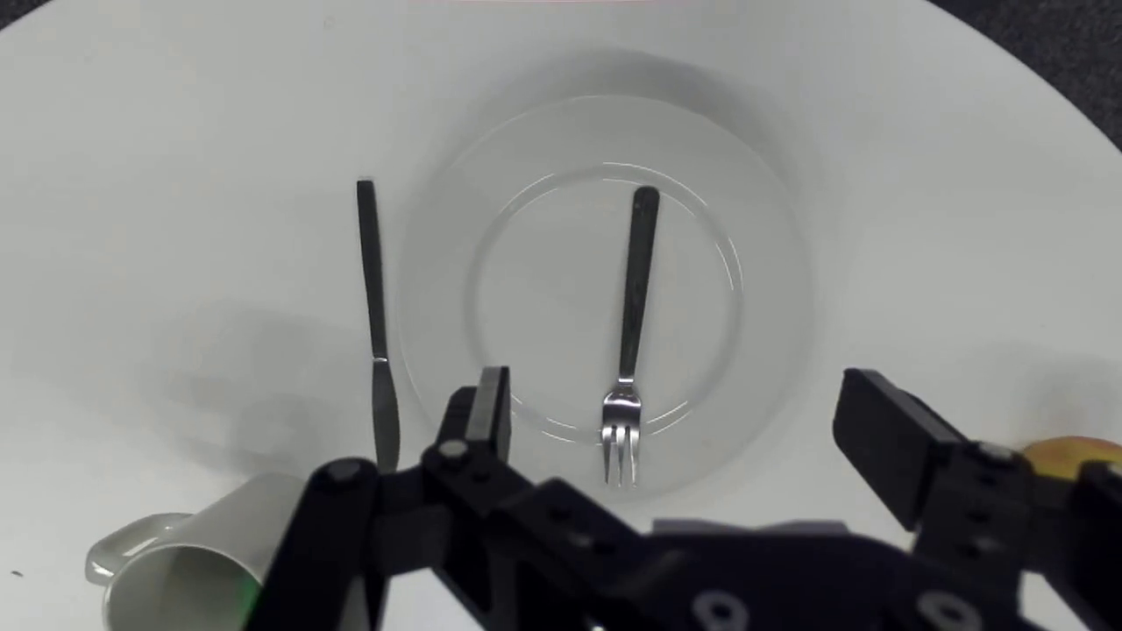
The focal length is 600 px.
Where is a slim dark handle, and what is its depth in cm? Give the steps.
Pixel: (644, 204)
Edge pixels: (626, 378), (647, 187)
Apparent size = sqrt((647 - 626)^2 + (378 - 187)^2) = 192 px
Physical size ≈ 12.1 cm
Distance = focal length * physical size / apparent size = 600 * 12.1 / 192 = 37.8 cm
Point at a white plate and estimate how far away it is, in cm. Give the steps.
Pixel: (515, 237)
Edge pixels: (426, 187), (787, 393)
Apparent size = sqrt((787 - 426)^2 + (393 - 187)^2) = 416 px
Physical size ≈ 26.0 cm
Distance = focal length * physical size / apparent size = 600 * 26.0 / 416 = 37.5 cm
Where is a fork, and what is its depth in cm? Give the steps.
Pixel: (621, 421)
Edge pixels: (617, 467), (640, 187)
Apparent size = sqrt((640 - 617)^2 + (467 - 187)^2) = 281 px
Physical size ≈ 18.0 cm
Distance = focal length * physical size / apparent size = 600 * 18.0 / 281 = 38.4 cm
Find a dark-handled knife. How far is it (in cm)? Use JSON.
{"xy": [387, 426], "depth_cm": 40.2}
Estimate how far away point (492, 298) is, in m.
0.379
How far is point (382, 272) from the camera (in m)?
0.385
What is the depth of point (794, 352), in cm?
38.2
